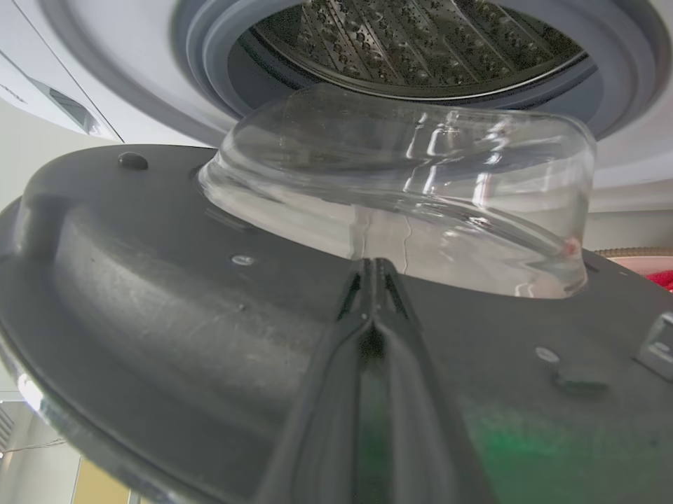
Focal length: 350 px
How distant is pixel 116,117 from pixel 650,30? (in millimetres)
426 mm.
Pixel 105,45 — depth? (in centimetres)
24.1 cm.
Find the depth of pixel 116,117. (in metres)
0.357 m.
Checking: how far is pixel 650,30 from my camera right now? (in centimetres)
15.5 cm.
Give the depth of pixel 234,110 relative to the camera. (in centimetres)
33.5 cm.
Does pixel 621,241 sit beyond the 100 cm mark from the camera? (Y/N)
N.
